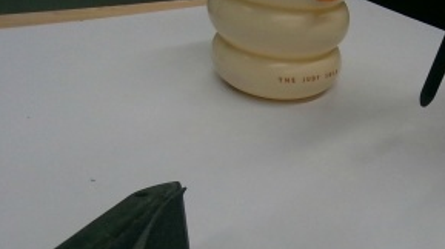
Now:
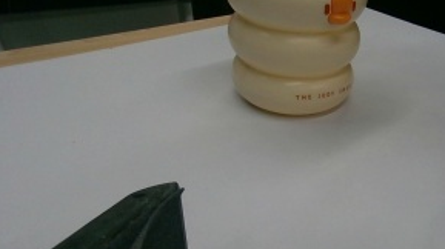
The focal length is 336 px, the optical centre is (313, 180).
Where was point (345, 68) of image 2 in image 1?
[333, 51]
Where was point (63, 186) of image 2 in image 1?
[11, 167]
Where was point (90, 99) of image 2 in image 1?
[52, 73]
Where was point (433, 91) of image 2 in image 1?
[424, 82]
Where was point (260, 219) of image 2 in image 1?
[236, 209]
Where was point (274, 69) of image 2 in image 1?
[257, 49]
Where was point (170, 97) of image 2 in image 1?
[143, 76]
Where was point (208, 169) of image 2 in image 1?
[180, 154]
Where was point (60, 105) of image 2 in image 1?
[16, 78]
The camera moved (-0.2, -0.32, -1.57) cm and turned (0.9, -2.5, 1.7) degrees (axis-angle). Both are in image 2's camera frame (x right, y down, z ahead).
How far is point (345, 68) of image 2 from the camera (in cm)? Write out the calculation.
Match in image 1: (333, 51)
Lens distortion: small
Corrected for the turn = (333, 51) rotated by (-0.9, 2.5, -1.7) degrees = (344, 56)
Disparity in y = 56 − 68 = -12 px
Pixels from centre = 56 − 180 = -124 px
Depth = (focal length × move down − pixels from centre × move ahead) ÷ disparity = (336 × (-0.32) − (-124) × (-1.57)) ÷ (-12) = (-107.52 − 194.68) ÷ (-12) = -302.2 ÷ (-12) = 25.2 cm
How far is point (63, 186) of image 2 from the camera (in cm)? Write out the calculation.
Match in image 1: (11, 167)
Lens distortion: small
Corrected for the turn = (11, 167) rotated by (-0.9, 2.5, -1.7) degrees = (36, 181)
Disparity in x = 36 − 63 = -27 px
Pixels from centre = 36 − 313 = -277 px
Depth = (focal length × move right − pixels from centre × move ahead) ÷ disparity = (336 × (-0.2) − (-277) × (-1.57)) ÷ (-27) = (-67.2 − 434.89) ÷ (-27) = -502.09 ÷ (-27) = 18.6 cm
